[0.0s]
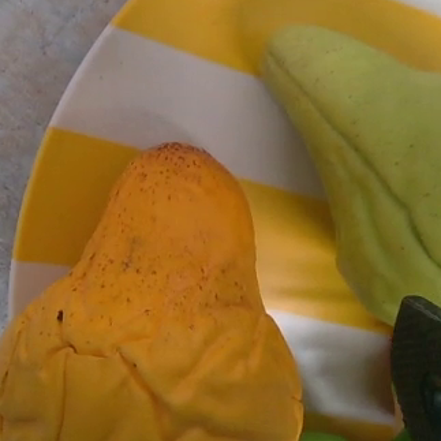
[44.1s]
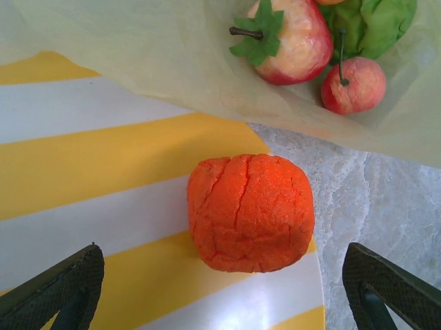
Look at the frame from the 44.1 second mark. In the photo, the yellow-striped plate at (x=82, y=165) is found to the left of the gripper.
